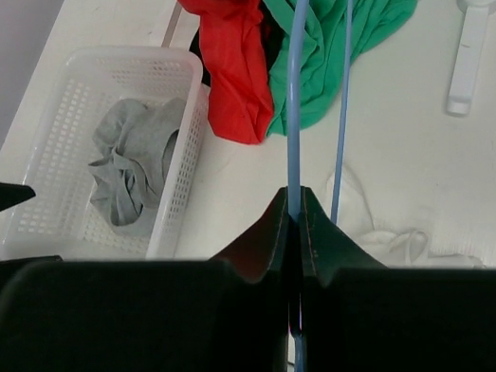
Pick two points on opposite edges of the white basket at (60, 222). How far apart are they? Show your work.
Physical size ≈ 24.8 cm
Edges: (35, 140), (192, 179)
Apparent size = sqrt((192 - 35)^2 + (179 - 140)^2) = 162 px
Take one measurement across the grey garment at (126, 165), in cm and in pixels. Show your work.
Physical size ≈ 18.9 cm
Edges: (111, 224), (143, 104)
Apparent size = sqrt((143 - 111)^2 + (224 - 104)^2) = 124 px
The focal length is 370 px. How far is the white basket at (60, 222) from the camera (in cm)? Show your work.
Depth = focal length * physical size / apparent size = 370 * 24.8 / 162 = 56.6 cm
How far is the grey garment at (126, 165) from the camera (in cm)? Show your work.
Depth = focal length * physical size / apparent size = 370 * 18.9 / 124 = 56.4 cm
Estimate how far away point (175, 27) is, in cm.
68.1
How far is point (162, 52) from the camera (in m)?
0.54
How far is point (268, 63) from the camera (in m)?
0.54
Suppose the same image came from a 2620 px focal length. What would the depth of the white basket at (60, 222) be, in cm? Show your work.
Depth = focal length * physical size / apparent size = 2620 * 24.8 / 162 = 401.1 cm
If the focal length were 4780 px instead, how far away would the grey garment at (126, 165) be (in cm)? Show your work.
Depth = focal length * physical size / apparent size = 4780 * 18.9 / 124 = 728.6 cm
